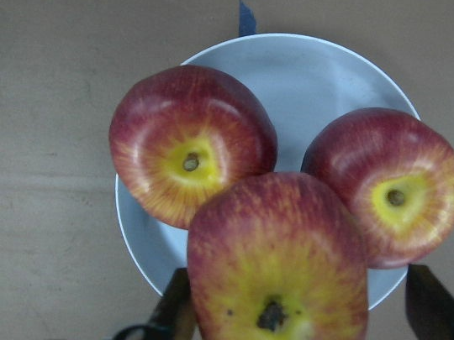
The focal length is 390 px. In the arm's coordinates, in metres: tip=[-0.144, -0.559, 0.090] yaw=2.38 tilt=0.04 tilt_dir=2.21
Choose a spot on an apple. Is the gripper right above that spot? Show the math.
Apple: pixel (277, 264)
Going straight down, the gripper lands at: (286, 215)
Error right in the picture ~ -0.011 m
Error up in the picture ~ 0.026 m (measured in the arm's xy plane; from this camera angle, the point appears below the landing spot)
Picture right, in the arm's axes = (cos(yaw), sin(yaw)) = (cos(2.38), sin(2.38)) = (-0.724, 0.690)
Picture up, in the arm's axes = (-sin(yaw), cos(yaw)) = (-0.690, -0.724)
Move = error right * picture right + error up * picture up = -0.011 * (-0.724, 0.690) + 0.026 * (-0.690, -0.724) = (-0.010, -0.026) m
New position = tip + move = (-0.144, -0.559) + (-0.010, -0.026) = (-0.154, -0.585) m
Length of the move = sqrt((-0.010)**2 + (-0.026)**2) = 0.028 m
Lined up (within 0.02 m)? 0.028 >= 0.02, so no
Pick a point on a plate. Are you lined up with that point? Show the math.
Plate: pixel (308, 80)
Going straight down, the gripper lands at: (286, 215)
Error right in the picture ~ 0.013 m
Error up in the picture ~ 0.085 m
Picture right, in the arm's axes = (cos(yaw), sin(yaw)) = (cos(2.38), sin(2.38)) = (-0.724, 0.690)
Picture up, in the arm's axes = (-sin(yaw), cos(yaw)) = (-0.690, -0.724)
Move = error right * picture right + error up * picture up = 0.013 * (-0.724, 0.690) + 0.085 * (-0.690, -0.724) = (-0.068, -0.053) m
New position = tip + move = (-0.144, -0.559) + (-0.068, -0.053) = (-0.212, -0.612) m
Length of the move = sqrt((-0.068)**2 + (-0.053)**2) = 0.086 m
Lined up (within 0.02 m)? 0.086 >= 0.02, so no
